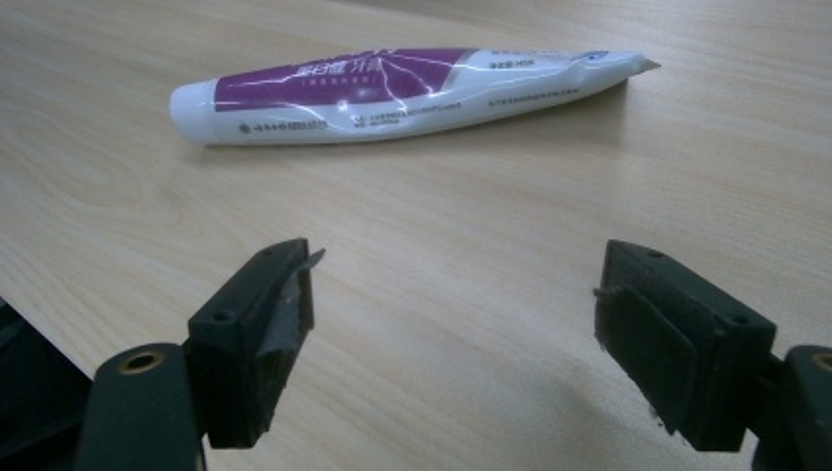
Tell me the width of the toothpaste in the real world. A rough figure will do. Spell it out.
Thirty-four millimetres
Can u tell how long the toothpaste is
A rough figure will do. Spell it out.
One hundred ninety-seven millimetres
